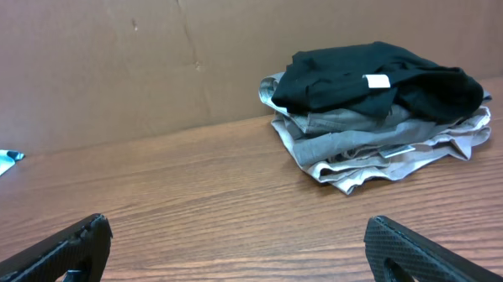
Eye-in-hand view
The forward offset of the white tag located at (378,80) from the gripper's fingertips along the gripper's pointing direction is 0.278 metres.
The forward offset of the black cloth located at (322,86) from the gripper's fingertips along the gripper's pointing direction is 0.291 metres.
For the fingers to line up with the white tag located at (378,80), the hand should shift 0.182 metres to the right.
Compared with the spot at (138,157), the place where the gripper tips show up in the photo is lower.
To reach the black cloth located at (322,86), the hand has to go right.
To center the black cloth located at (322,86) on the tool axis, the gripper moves 0.114 metres to the right and 0.028 metres down.
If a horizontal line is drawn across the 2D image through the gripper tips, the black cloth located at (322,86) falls above it.
